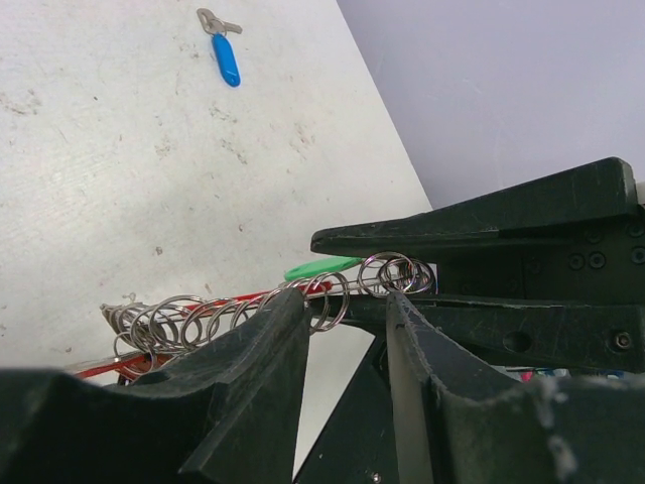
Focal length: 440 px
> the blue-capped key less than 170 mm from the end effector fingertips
no
